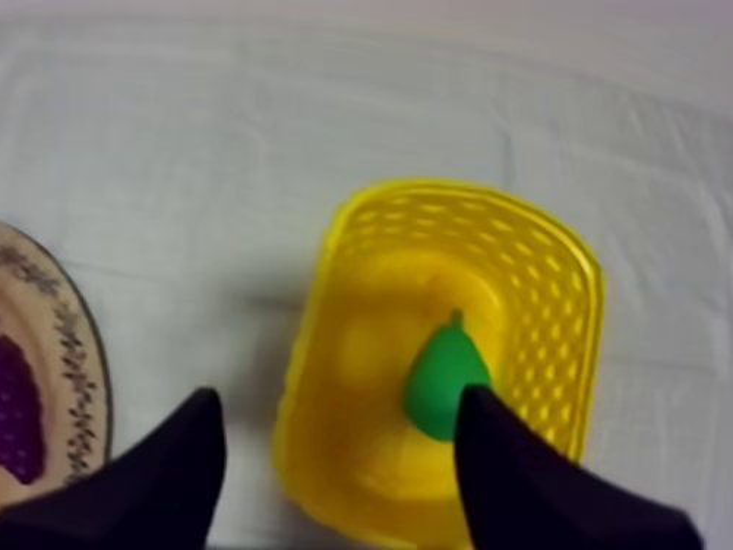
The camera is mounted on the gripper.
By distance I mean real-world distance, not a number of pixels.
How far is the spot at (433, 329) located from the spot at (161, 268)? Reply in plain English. They're about 209 mm apart.
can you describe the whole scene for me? a yellow plastic basket with a green pear-shaped item in it sits on a pale, slightly creased surface. at the left edge there's part of a plate with a patterned rim and a bumpy purple thing on it. two dark gripper fingers reach in from the bottom, and the photo is a bit blurry.
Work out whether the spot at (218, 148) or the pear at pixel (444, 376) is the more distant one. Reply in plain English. That would be the spot at (218, 148).
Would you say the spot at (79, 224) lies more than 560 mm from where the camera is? no
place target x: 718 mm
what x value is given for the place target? 718 mm
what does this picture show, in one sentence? a gripper's view of a yellow basket holding a green pear-like object, with part of a decorated plate holding something purple off to the left.
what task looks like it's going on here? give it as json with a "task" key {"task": "picking up the green pear-shaped object from the yellow basket or putting it there"}
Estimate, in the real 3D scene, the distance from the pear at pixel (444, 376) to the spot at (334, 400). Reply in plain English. Approximately 80 mm.
